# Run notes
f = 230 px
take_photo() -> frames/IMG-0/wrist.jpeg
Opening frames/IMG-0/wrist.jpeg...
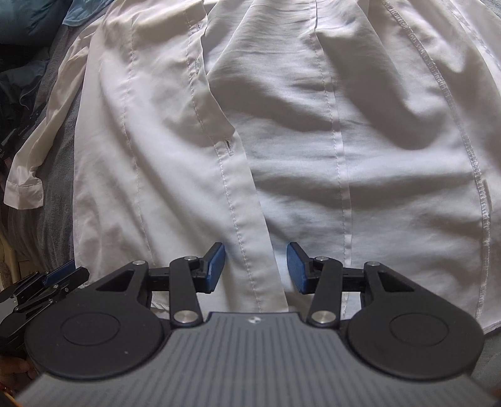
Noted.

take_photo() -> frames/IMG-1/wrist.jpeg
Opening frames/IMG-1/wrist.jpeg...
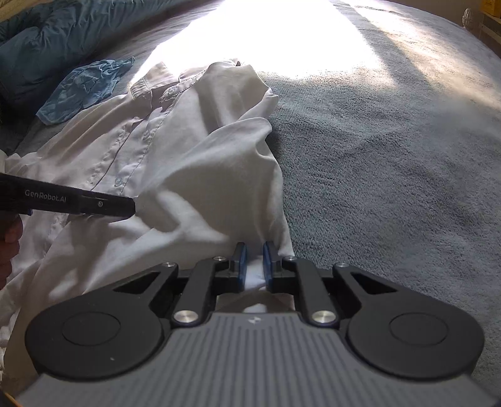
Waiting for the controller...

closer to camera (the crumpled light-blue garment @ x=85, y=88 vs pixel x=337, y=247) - Pixel x=337, y=247
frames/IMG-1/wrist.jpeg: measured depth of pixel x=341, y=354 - 1.6 inches
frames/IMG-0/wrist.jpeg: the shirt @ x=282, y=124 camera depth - 6.1 inches
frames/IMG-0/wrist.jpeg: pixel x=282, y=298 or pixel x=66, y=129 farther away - Pixel x=66, y=129
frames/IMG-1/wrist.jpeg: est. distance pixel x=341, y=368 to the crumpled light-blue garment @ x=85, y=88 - 23.2 inches
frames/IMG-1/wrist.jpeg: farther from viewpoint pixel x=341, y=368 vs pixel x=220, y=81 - Pixel x=220, y=81
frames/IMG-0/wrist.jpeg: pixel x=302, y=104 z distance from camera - 5.8 inches
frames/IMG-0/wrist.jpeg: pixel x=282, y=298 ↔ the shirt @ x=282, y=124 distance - 4.6 inches
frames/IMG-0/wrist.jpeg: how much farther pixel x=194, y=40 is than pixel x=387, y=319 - 5.0 inches
